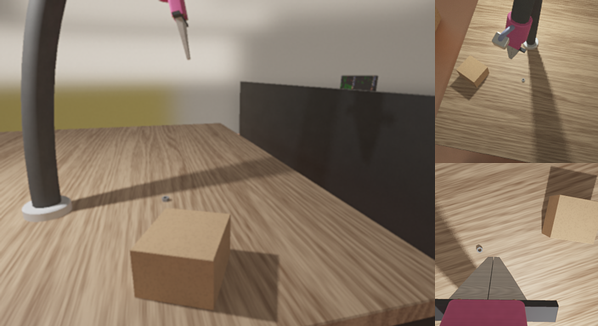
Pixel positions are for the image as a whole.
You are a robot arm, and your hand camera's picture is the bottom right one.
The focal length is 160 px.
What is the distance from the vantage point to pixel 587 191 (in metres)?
0.48

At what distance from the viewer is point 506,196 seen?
1.471 feet

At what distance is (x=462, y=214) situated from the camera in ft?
1.44

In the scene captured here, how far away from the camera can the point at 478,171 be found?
423 millimetres

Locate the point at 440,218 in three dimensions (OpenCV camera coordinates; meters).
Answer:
(-0.210, -0.072, 0.432)

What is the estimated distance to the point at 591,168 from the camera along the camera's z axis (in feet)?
1.54

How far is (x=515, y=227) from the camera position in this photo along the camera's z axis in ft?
1.55

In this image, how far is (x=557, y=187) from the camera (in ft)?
1.53

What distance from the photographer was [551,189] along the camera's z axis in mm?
464

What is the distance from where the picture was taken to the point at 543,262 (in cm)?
51.0
